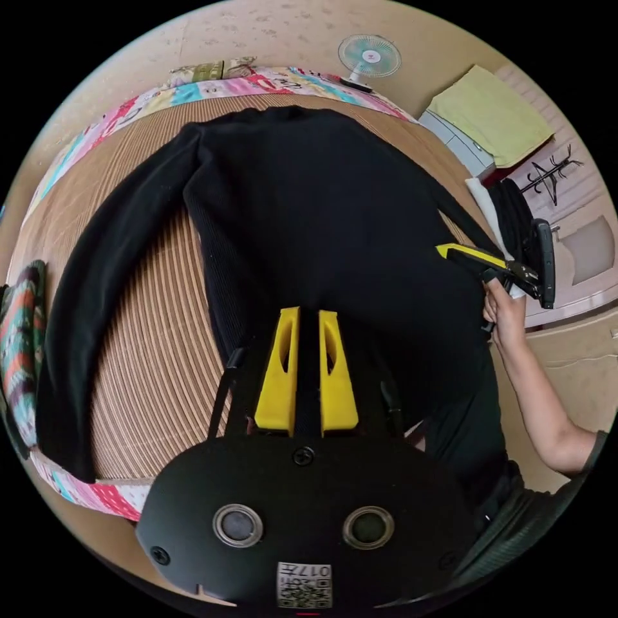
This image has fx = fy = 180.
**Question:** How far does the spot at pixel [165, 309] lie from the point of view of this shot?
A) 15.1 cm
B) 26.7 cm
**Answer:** A)

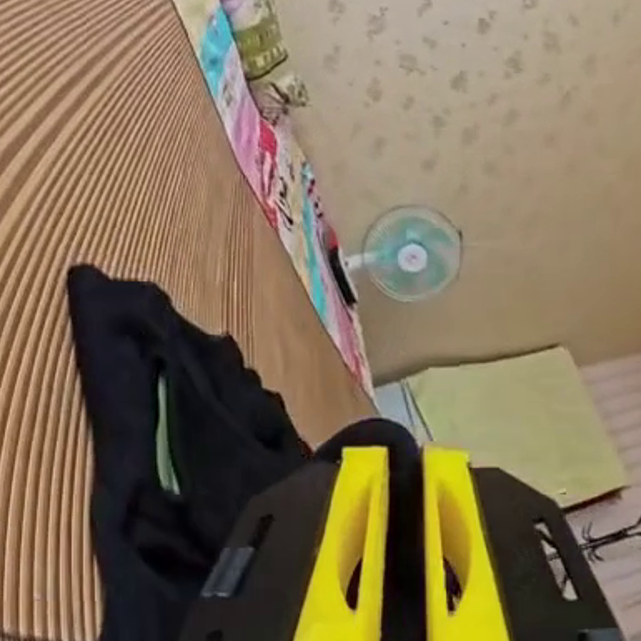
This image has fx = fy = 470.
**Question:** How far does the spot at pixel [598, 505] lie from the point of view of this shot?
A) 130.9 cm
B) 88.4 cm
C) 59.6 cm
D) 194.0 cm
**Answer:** D)

